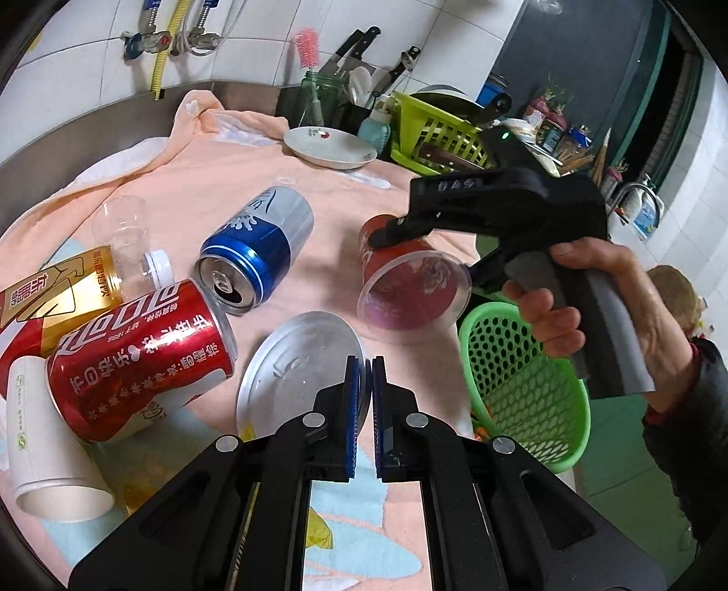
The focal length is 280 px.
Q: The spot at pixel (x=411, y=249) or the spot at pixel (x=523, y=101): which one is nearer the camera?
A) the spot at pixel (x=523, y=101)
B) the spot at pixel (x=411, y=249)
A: B)
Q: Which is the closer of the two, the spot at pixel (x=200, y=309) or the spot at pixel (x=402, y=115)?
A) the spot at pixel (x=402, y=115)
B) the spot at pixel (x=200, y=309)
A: B)
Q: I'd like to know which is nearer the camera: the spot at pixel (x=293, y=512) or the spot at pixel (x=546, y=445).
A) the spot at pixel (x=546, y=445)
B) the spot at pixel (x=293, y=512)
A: B)
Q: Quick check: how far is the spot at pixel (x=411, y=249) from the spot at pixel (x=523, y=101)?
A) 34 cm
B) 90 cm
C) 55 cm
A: B)
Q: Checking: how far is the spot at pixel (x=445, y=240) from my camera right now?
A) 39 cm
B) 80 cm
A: A)
